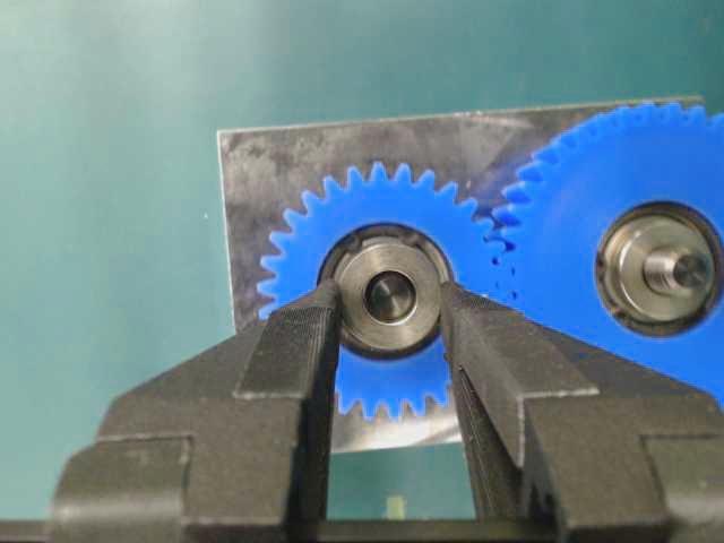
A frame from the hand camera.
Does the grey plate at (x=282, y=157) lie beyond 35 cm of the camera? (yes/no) no
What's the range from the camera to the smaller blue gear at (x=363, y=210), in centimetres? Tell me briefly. Estimated at 17.9 cm.
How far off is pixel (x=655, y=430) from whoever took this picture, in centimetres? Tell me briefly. Roughly 8.1 cm from the viewpoint.
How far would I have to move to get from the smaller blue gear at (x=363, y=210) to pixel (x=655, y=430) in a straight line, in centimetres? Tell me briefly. My estimate is 10.8 cm.
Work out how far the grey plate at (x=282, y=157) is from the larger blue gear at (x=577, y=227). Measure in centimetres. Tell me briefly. My estimate is 8.7 cm.
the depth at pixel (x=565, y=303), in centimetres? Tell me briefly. It's 18.3 cm away.
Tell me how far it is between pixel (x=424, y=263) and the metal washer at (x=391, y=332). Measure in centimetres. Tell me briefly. Somewhere around 1.8 cm.
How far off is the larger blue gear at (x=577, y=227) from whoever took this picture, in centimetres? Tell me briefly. About 18.3 cm from the camera.
